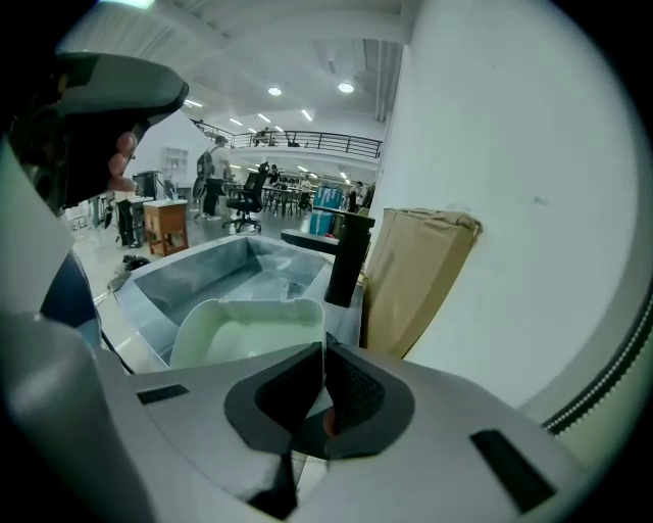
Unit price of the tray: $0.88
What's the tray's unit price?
The tray's unit price is $0.88.
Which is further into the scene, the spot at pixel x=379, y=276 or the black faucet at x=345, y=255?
the spot at pixel x=379, y=276
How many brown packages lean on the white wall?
There is one brown package leaning on the wall.
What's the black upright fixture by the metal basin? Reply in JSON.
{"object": "faucet"}
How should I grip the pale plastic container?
Pinch its rim firmly but gently and keep it level so it doesn't slip or tip.
